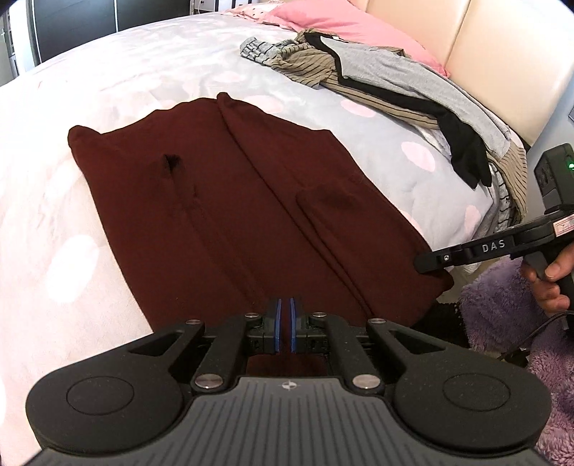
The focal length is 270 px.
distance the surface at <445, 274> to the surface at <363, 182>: 6 inches.
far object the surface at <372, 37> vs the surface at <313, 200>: The surface at <372, 37>.
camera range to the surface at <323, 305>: 8 inches.
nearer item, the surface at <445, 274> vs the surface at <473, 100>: The surface at <445, 274>.
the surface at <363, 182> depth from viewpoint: 12 inches.
